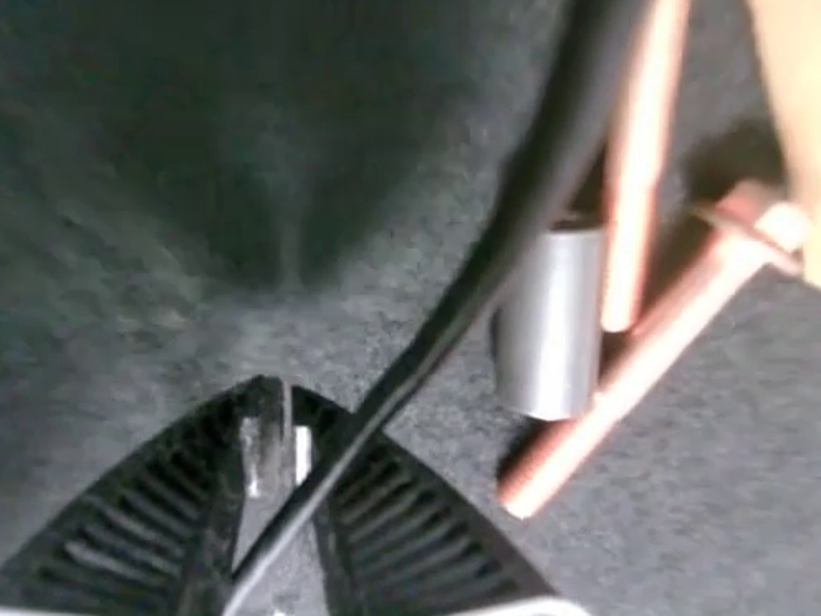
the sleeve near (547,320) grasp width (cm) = 1.8
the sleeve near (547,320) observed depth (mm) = 126
